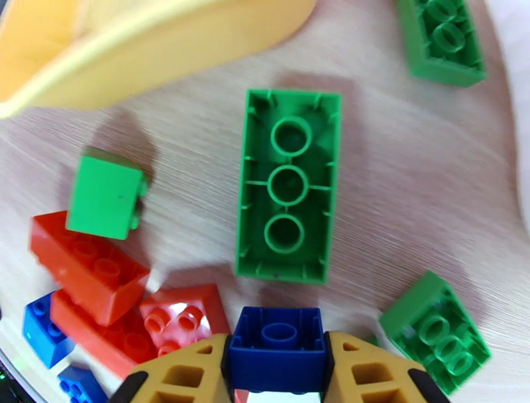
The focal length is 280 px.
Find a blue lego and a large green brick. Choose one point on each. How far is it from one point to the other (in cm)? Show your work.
Blue lego: at (79, 384), depth ≈ 12.1 cm
Large green brick: at (291, 136), depth ≈ 9.3 cm
Difference across the image ≈ 20.0 cm
Depth difference = 12.1 - 9.3 = 2.8 cm
Total distance = √(difference across the image² + depth difference²) = √(20.0² + 2.8²) = 20.2 cm
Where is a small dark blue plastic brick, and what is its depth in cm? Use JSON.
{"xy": [277, 351], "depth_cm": 7.7}
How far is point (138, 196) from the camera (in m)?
0.118
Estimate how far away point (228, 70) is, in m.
0.108
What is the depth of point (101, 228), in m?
0.100
